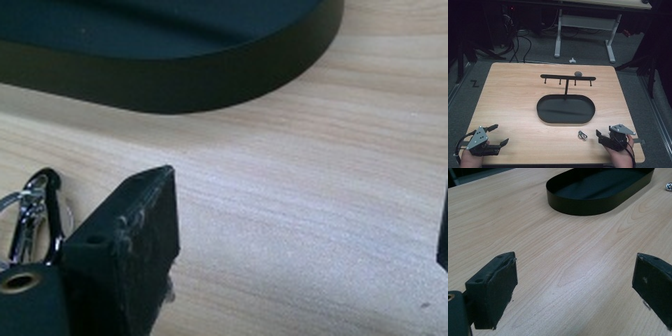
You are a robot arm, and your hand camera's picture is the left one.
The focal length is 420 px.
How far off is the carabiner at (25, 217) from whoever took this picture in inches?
5.9 inches

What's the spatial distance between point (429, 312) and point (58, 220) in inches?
4.9 inches

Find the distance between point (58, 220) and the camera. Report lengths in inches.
5.9 inches

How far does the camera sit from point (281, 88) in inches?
7.0 inches

